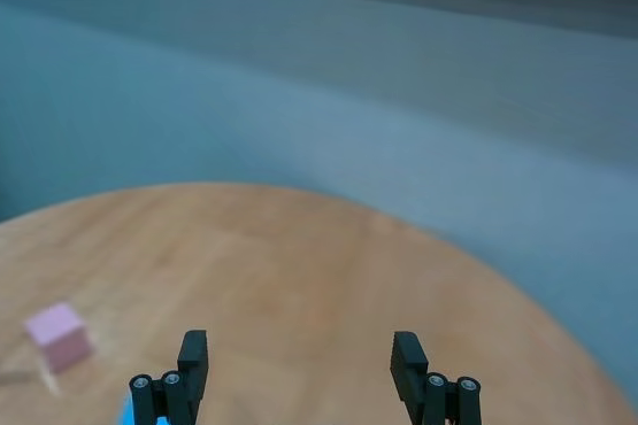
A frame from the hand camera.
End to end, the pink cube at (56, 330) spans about 4 centimetres.
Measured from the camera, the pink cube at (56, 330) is 31 centimetres away.
